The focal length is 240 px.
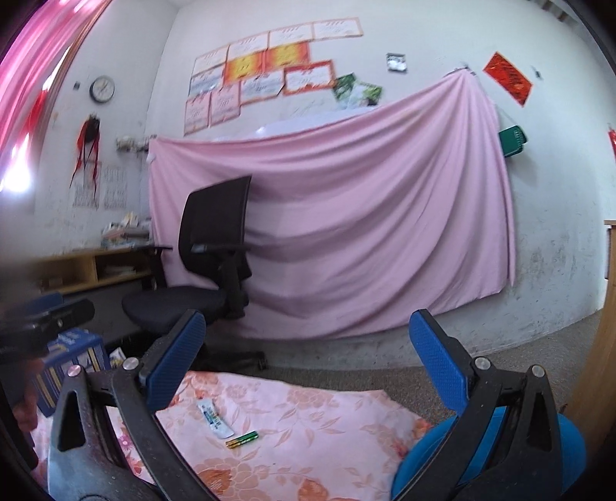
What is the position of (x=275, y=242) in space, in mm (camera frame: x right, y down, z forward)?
(-124, -12, 1017)

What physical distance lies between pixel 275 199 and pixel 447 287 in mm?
842

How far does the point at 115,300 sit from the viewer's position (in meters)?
1.053

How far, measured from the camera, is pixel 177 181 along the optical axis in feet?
3.645

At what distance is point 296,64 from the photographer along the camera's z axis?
3.306ft

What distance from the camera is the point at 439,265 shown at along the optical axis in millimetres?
863

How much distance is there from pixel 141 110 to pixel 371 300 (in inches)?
75.53

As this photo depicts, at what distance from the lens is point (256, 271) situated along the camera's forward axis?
1051mm

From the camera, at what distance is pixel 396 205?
914 mm

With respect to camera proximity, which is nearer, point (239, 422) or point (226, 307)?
point (239, 422)

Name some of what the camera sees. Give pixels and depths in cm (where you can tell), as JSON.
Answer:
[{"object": "wrapper", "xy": [214, 417], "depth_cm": 23.3}, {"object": "green battery", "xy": [241, 439], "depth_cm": 19.7}, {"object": "blue bin", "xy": [475, 460]}, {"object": "wooden cabinet", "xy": [593, 378]}]

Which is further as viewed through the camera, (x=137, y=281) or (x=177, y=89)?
(x=177, y=89)

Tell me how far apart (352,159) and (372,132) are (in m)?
0.158

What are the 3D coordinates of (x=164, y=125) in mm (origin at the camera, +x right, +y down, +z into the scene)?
(-930, -801, 1227)

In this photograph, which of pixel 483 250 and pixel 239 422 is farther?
pixel 483 250

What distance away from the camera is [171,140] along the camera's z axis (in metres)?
1.109

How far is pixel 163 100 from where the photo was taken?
1229 mm

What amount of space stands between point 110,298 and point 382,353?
1.526 metres
